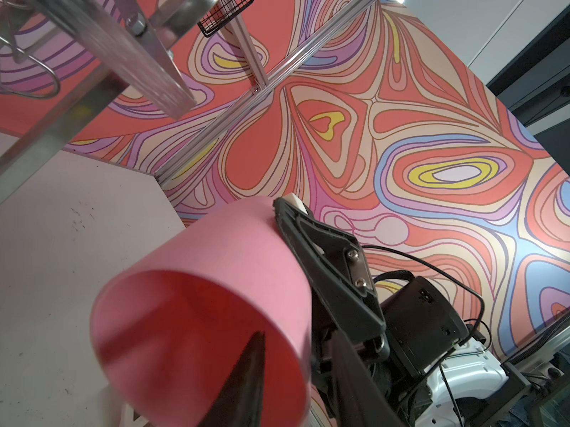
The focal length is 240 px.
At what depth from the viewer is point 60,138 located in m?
0.15

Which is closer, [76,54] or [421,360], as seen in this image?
[421,360]

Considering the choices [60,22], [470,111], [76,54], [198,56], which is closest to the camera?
[60,22]

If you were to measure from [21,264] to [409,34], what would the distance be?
1.00 m

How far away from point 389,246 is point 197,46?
69.0 cm

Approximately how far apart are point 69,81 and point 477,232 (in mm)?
990

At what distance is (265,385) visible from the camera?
0.379 feet

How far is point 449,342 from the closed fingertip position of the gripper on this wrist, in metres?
0.17

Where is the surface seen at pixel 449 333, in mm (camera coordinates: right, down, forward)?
(132, 90, 185)

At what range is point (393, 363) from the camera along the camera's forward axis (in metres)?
0.20

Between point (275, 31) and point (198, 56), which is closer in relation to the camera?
point (198, 56)

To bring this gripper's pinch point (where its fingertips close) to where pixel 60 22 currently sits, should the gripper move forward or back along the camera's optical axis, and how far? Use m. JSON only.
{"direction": "back", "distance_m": 0.027}

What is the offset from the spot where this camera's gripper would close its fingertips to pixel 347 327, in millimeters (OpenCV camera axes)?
(30, 10, 37)

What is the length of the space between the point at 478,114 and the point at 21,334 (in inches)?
39.18

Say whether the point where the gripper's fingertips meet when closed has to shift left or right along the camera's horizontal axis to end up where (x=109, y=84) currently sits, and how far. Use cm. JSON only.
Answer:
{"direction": "left", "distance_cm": 10.6}

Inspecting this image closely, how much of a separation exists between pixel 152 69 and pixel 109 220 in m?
0.52

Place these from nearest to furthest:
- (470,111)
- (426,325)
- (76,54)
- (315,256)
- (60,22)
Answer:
(60,22)
(315,256)
(426,325)
(76,54)
(470,111)

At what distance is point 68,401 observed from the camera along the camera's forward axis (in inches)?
11.27

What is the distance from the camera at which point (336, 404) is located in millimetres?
82

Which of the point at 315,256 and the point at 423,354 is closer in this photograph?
the point at 315,256

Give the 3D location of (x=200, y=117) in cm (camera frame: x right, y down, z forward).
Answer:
(-25.6, -27.5, 74.4)

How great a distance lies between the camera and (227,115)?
785 mm

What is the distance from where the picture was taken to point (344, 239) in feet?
0.55

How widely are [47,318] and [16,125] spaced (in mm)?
369

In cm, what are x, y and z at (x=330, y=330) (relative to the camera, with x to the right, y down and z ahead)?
(2.7, 6.4, 13.9)

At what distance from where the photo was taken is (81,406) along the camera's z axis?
0.29m

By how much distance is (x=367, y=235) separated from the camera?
686mm
